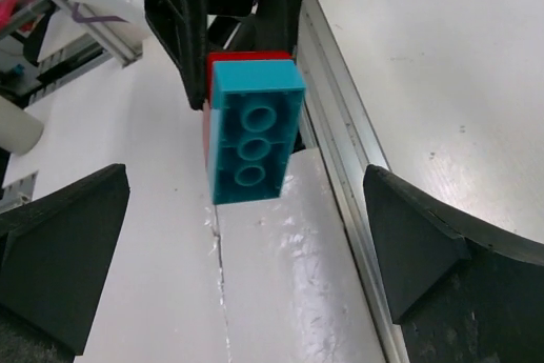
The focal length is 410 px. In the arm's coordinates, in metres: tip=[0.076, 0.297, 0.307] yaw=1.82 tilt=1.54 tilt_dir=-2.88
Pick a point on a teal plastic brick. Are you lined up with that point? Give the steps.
Teal plastic brick: pixel (257, 95)
Going straight down, the gripper lands at: (407, 330)
Gap right in the image ≈ 0.013 m, after correcting for the viewing angle (in raw pixels, the point is left of the landing spot)
Gap up in the image ≈ 0.020 m
Image right, in the arm's axes = (cos(yaw), sin(yaw)) = (cos(1.82), sin(1.82)) = (-0.247, 0.969)
Image up, in the arm's axes = (-sin(yaw), cos(yaw)) = (-0.969, -0.247)
Move = gap right · image right + gap up · image up = 0.013 · (-0.247, 0.969) + 0.020 · (-0.969, -0.247) = (-0.023, 0.008) m
Goal = tip + move = (0.076, 0.297) + (-0.023, 0.008) = (0.053, 0.305) m
Length of the move = √((-0.023)² + 0.008²) = 0.024 m
Lined up (within 0.02 m)? 0.024 ≥ 0.02, so no
